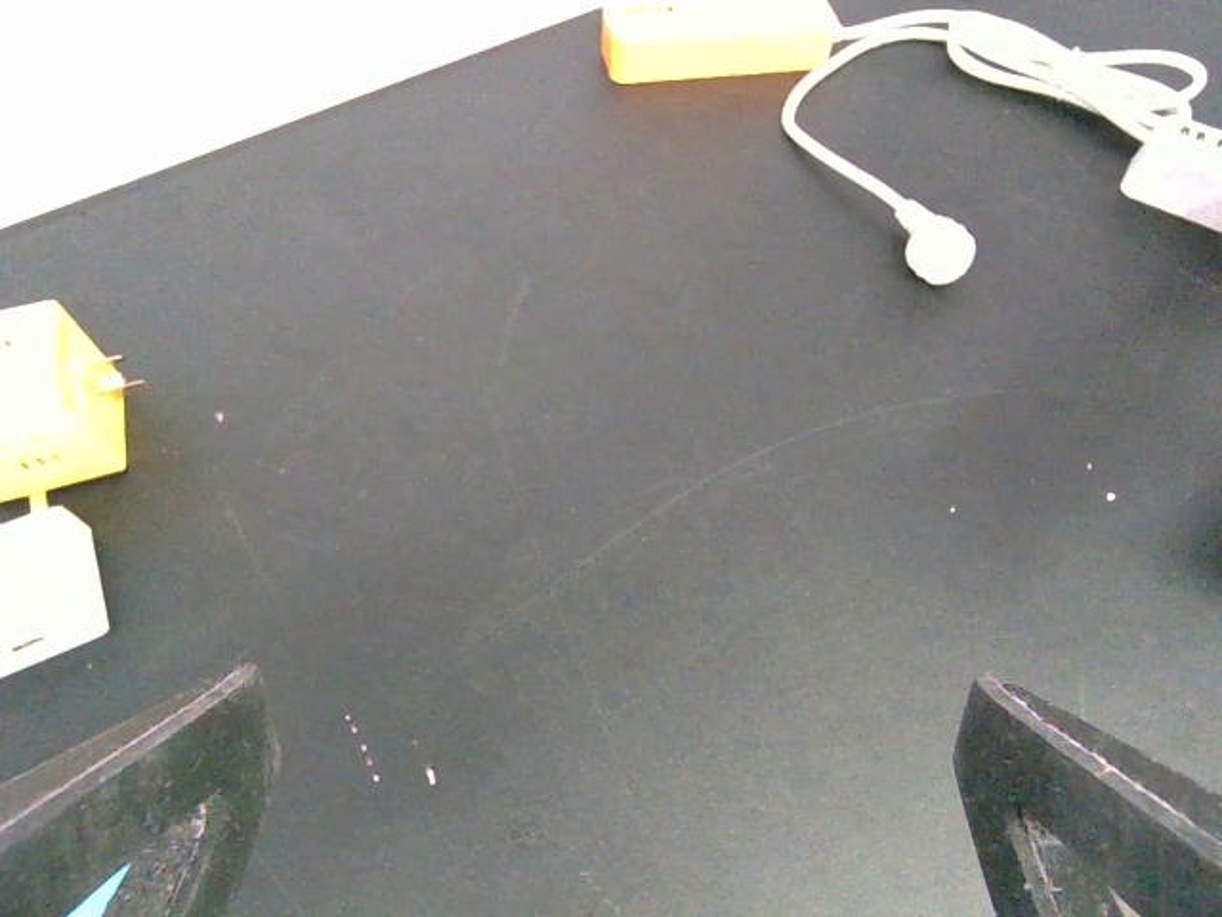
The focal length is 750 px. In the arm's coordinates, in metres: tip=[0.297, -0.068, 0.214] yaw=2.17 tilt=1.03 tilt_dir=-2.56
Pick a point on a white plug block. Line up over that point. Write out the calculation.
White plug block: at (52, 602)
Spot straight below the gripper: (604, 872)
Error right in the image ~ -0.215 m
Error up in the image ~ 0.086 m
Image right, in the arm's axes = (cos(yaw), sin(yaw)) = (cos(2.17), sin(2.17)) = (-0.564, 0.826)
Image up, in the arm's axes = (-sin(yaw), cos(yaw)) = (-0.826, -0.564)
Move = error right * image right + error up * image up = -0.215 * (-0.564, 0.826) + 0.086 * (-0.826, -0.564) = (0.050, -0.226) m
Goal = tip + move = (0.297, -0.068) + (0.050, -0.226) = (0.347, -0.294) m
Distance to move = sqrt(0.050**2 + (-0.226)**2) = 0.231 m
Lined up before moving (within 0.02 m)? 0.231 >= 0.02, so no
